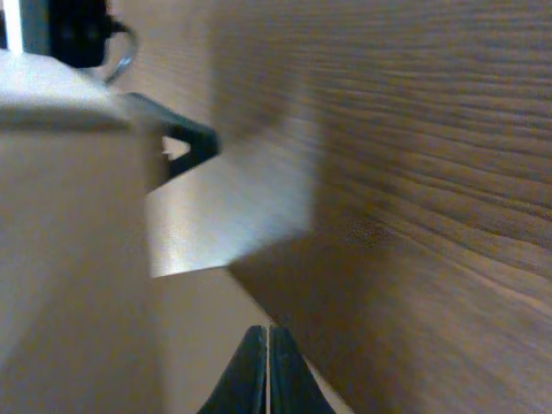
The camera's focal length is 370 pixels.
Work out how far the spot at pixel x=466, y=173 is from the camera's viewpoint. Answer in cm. Its depth is about 12 centimeters.
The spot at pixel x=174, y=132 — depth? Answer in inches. Somewhere near 8 inches.
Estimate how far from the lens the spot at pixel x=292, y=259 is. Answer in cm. Approximately 21 centimeters.
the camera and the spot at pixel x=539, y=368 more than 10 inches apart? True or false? false
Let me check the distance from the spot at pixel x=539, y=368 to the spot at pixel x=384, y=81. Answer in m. Straight line: 0.11 meters.
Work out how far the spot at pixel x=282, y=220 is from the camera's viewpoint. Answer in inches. 8 inches or so.
